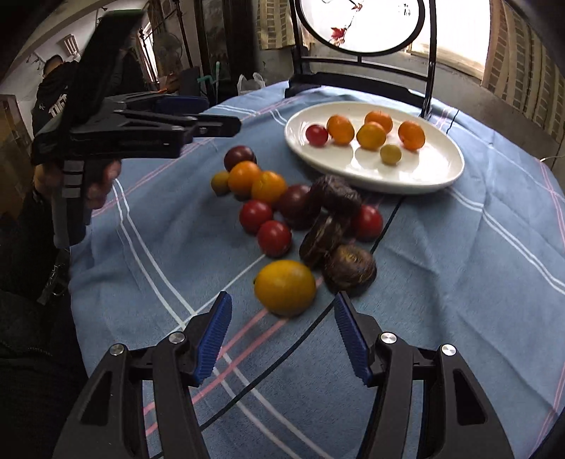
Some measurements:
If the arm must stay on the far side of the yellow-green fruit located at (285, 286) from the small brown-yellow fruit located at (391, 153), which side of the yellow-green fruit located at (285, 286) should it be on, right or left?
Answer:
Left
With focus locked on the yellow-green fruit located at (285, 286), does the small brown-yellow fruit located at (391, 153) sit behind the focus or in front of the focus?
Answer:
Behind the focus
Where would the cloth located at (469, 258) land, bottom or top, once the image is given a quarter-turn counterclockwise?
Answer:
Top
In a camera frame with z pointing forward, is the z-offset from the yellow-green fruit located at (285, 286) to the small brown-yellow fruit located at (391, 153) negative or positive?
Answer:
Positive
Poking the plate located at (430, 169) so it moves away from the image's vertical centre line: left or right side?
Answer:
Left
